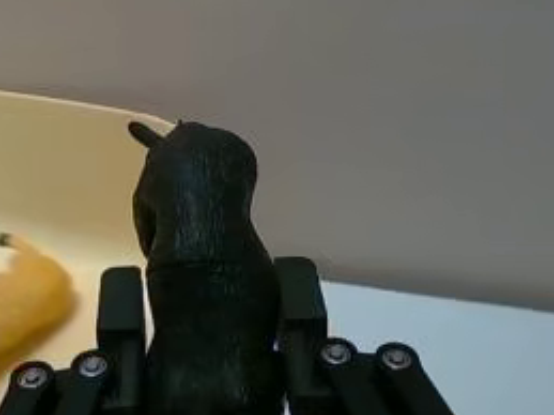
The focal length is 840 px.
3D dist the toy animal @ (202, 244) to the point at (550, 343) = 22.8 cm
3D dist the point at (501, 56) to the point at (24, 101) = 19.0 cm
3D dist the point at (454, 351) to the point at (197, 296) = 20.8 cm
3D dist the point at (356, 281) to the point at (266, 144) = 8.0 cm
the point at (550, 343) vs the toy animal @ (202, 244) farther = The point at (550, 343)
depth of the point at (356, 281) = 38.7 cm
